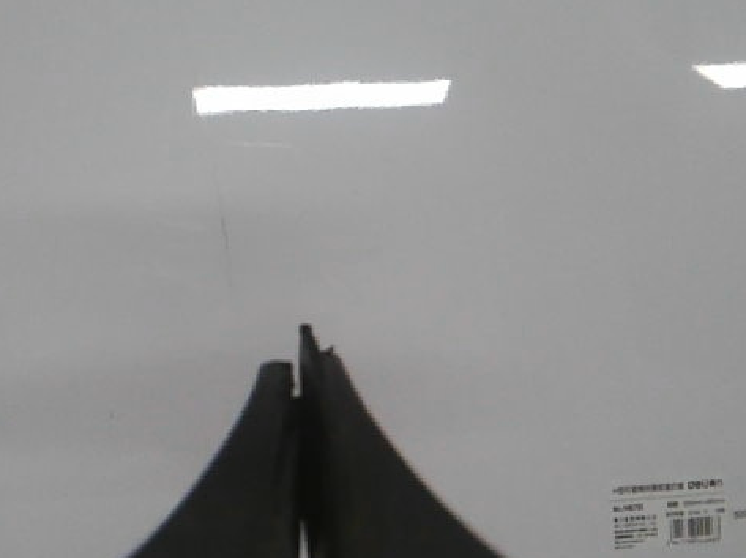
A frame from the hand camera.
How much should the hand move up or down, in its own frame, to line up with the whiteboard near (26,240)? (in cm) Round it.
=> down 5 cm
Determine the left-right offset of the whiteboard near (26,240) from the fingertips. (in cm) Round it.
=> left 11 cm
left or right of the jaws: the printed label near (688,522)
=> right
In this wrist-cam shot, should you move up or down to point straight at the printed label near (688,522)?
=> down
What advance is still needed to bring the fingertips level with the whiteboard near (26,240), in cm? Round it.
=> 18 cm
